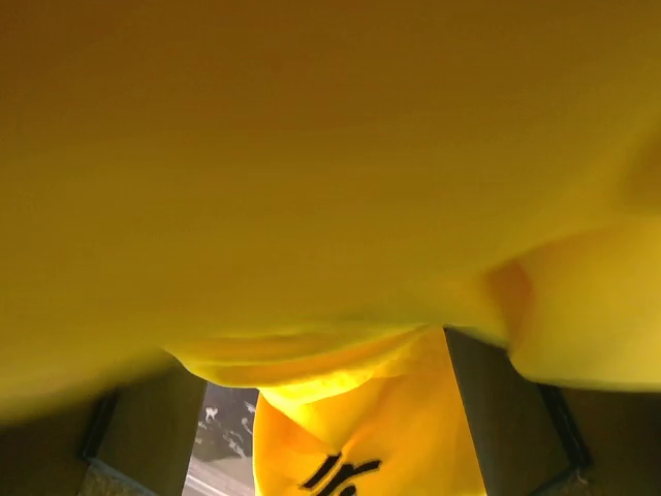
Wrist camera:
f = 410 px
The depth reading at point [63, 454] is 0.064 meters.
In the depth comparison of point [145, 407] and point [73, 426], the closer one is point [73, 426].
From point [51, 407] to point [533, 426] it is 0.088 meters.
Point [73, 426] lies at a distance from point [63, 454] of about 0.004 meters.
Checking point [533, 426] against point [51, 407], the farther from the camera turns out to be point [533, 426].
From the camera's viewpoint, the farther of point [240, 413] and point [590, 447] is point [240, 413].
